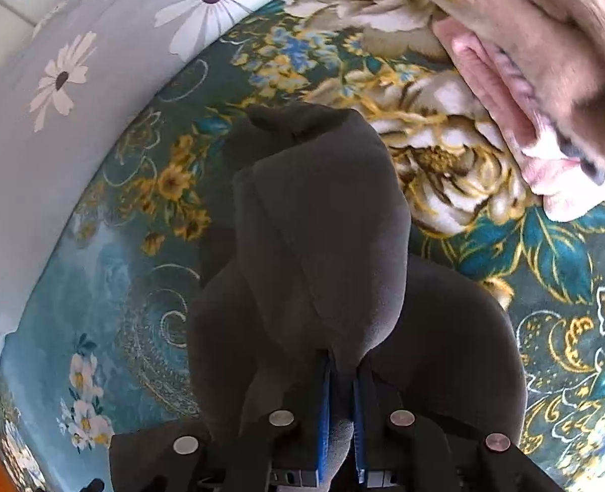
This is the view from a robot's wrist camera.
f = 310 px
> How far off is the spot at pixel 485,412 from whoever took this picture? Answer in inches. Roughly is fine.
Its depth is about 5 in.
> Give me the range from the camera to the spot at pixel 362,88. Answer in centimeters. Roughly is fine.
Close to 26 cm.
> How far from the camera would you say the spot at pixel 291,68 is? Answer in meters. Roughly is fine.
0.28 m from the camera.
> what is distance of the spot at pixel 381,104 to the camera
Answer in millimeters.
Its depth is about 250 mm.
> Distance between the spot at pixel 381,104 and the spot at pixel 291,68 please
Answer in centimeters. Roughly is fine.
It's about 10 cm.
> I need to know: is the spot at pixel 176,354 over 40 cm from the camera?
No
